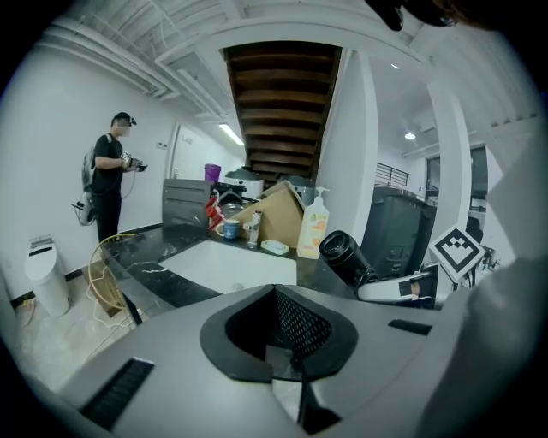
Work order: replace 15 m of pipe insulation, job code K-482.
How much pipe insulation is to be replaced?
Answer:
The work order calls for replacing 15 m of pipe insulation.
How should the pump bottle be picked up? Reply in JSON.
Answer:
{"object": "pump bottle", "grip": "around the body", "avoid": "pressing the pump", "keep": "upright"}
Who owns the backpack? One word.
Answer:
Unknown
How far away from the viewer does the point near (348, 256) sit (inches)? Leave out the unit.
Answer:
7.8
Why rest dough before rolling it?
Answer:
Resting relaxes the gluten, so the dough rolls out more easily without springing back.
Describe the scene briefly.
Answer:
A dark counter with a white basin stands in a white-walled room, with a pump bottle, a mug and other items along its back edge. A person in dark clothes and a cap stands on the left holding a device. Wooden stairs rise overhead in the background.
